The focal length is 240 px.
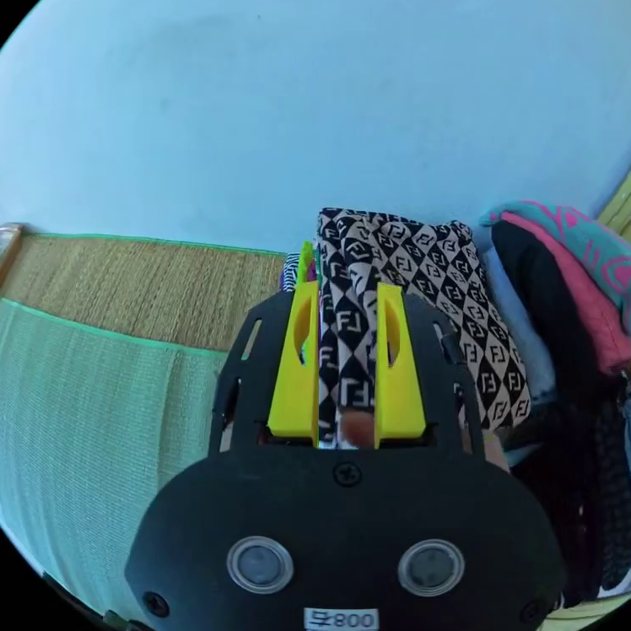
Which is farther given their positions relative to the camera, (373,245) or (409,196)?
(409,196)

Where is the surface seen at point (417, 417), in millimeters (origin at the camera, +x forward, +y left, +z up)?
(63, -29, -31)

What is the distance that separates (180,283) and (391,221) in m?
0.494

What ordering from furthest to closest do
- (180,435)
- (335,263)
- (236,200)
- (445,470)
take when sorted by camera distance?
(236,200) → (180,435) → (335,263) → (445,470)

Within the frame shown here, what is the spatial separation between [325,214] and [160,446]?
0.518m

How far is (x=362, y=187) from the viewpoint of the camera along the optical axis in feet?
1.509

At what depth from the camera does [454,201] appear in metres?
0.463

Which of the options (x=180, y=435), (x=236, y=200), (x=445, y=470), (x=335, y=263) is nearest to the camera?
(x=445, y=470)

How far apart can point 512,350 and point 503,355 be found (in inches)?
1.32

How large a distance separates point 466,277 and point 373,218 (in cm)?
19.9

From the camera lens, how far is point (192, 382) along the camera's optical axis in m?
0.434

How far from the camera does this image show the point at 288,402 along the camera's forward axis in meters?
0.071

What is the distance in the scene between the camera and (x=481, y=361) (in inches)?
9.78

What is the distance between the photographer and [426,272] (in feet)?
1.096

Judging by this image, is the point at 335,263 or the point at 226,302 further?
the point at 226,302

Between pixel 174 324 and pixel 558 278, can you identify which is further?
pixel 174 324

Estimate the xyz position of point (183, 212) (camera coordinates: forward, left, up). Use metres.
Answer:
(0.519, 0.339, 0.247)

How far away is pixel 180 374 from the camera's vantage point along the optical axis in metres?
0.436

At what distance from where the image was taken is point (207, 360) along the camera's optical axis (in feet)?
1.504

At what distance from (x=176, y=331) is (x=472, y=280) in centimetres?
60.6

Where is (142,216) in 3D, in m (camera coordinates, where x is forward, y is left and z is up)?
(0.515, 0.473, 0.247)

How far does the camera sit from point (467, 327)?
0.274m

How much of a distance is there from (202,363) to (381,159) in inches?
21.20
